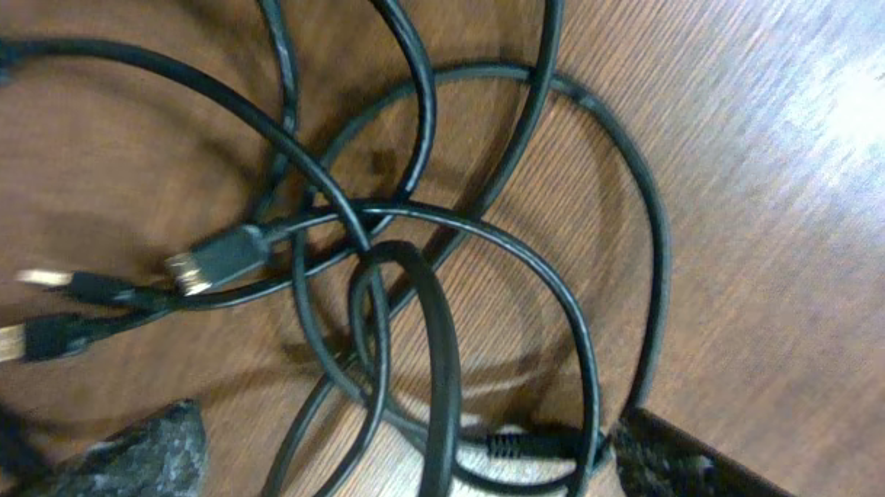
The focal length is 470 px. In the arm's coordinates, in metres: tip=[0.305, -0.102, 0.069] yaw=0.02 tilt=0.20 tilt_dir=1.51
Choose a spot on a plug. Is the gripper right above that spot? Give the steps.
Plug: pixel (234, 253)
Going straight down, the gripper lands at: (416, 429)
Offset right in the picture: about -0.055 m
Offset up in the picture: about 0.022 m
Picture right, in the arm's axes = (cos(yaw), sin(yaw)) = (cos(0.02), sin(0.02)) = (1.000, 0.020)
Picture up, in the arm's axes = (-sin(yaw), cos(yaw)) = (-0.020, 1.000)
Move = offset right * picture right + offset up * picture up = -0.055 * (1.000, 0.020) + 0.022 * (-0.020, 1.000) = (-0.055, 0.021) m
Goal = tip + move = (0.305, -0.102) + (-0.055, 0.021) = (0.250, -0.081) m
Length of the move = sqrt((-0.055)^2 + 0.021^2) = 0.059 m
Lined up (within 0.02 m)? 0.059 >= 0.02, so no
